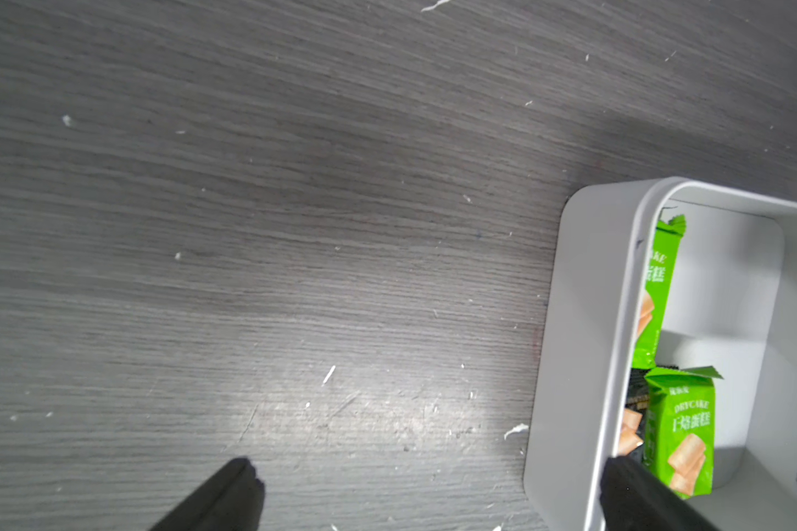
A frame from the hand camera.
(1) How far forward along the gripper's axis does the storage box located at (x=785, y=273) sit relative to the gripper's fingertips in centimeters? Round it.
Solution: 16 cm.
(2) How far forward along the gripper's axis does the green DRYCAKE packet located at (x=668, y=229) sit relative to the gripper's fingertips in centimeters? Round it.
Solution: 11 cm.
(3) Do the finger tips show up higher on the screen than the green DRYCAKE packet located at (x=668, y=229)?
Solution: No.
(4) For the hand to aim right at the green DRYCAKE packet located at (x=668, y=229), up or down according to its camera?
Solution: Looks like up.
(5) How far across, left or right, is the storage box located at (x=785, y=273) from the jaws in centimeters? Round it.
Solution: Close to 25 cm right.
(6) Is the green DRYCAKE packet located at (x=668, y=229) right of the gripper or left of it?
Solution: Right, judging by the image.
